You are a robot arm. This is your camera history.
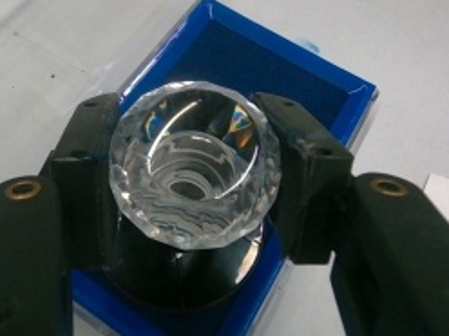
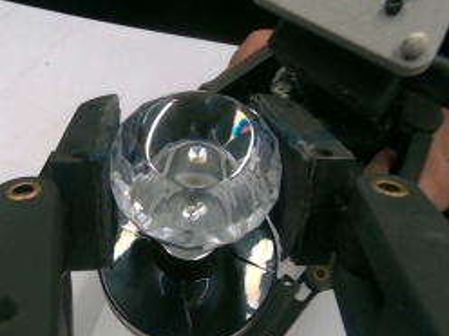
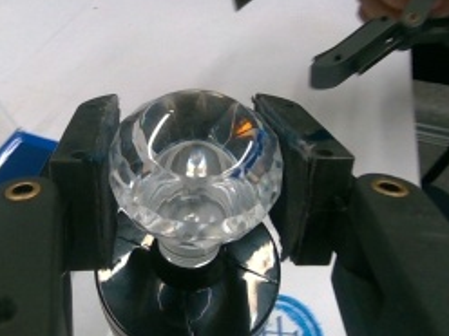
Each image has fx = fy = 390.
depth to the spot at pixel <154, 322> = 10.1 centimetres
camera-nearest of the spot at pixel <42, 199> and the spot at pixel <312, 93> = the spot at pixel <42, 199>
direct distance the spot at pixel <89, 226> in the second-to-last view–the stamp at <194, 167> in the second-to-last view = 2.7 centimetres
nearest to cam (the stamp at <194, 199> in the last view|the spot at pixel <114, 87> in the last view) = the stamp at <194, 199> in the last view
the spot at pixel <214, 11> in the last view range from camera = 43.2 centimetres
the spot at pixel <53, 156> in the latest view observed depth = 7.6 centimetres
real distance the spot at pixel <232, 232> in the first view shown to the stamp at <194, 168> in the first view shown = 1.9 centimetres
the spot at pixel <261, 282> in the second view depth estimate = 13.6 centimetres
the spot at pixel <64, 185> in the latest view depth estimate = 7.7 centimetres
